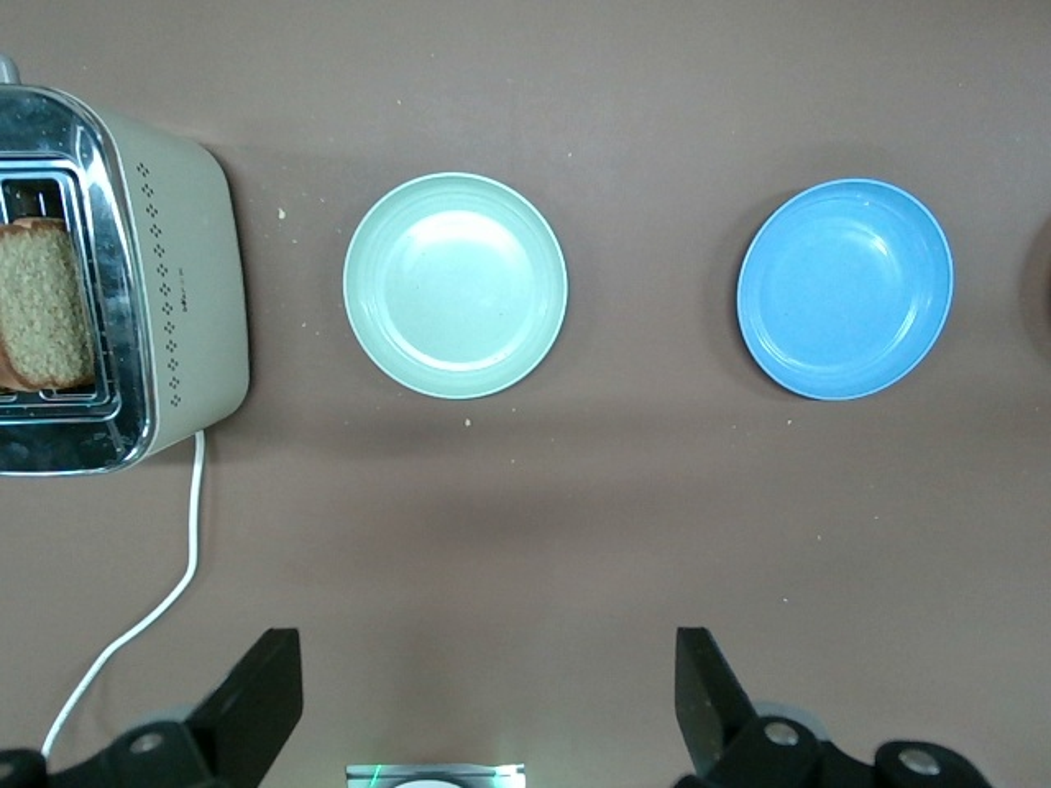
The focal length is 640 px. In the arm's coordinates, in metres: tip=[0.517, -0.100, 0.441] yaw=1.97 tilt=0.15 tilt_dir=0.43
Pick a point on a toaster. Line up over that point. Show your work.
Toaster: at (183, 279)
Spot straight below the gripper: (517, 357)
Gap right in the picture ≈ -0.243 m
Gap up in the picture ≈ 0.080 m
Picture right, in the arm's axes = (cos(yaw), sin(yaw)) = (cos(1.97), sin(1.97)) = (-0.389, 0.921)
Picture up, in the arm's axes = (-sin(yaw), cos(yaw)) = (-0.921, -0.389)
Move = gap right * picture right + gap up * picture up = -0.243 * (-0.389, 0.921) + 0.080 * (-0.921, -0.389) = (0.021, -0.255) m
Goal = tip + move = (0.517, -0.100) + (0.021, -0.255) = (0.538, -0.355) m
Distance to move = sqrt(0.021^2 + (-0.255)^2) = 0.256 m
Lined up before moving (within 0.02 m)? 0.256 >= 0.02, so no
